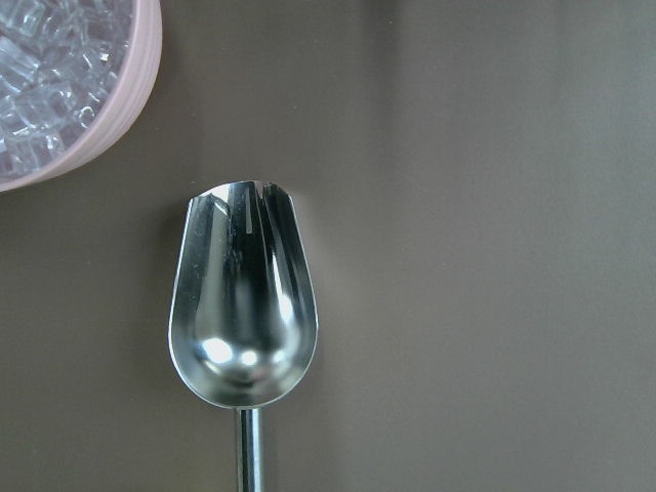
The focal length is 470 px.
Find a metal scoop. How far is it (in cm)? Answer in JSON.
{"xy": [242, 323], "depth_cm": 31.5}
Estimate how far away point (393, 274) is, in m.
0.33
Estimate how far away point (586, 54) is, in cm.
30.3
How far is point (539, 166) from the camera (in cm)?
31.2
